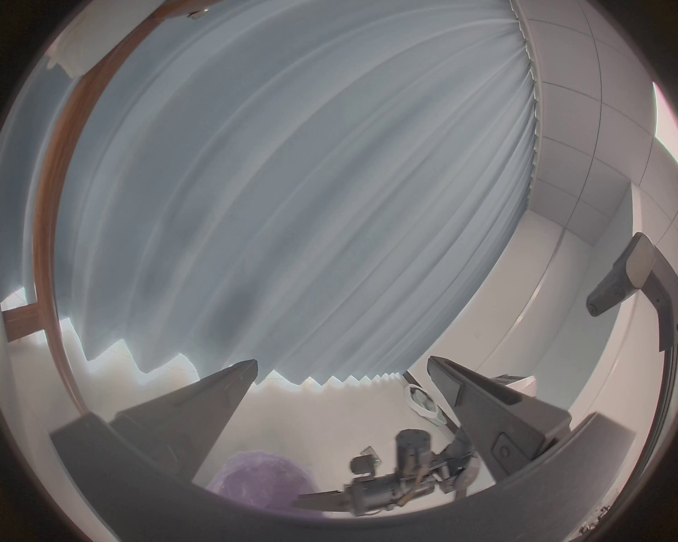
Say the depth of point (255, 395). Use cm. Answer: 61.2 cm
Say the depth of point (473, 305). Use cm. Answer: 172.8 cm
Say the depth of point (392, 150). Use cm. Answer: 37.9 cm
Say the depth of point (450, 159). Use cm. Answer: 51.3 cm
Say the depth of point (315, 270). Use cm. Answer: 56.9 cm
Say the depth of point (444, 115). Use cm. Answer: 36.1 cm
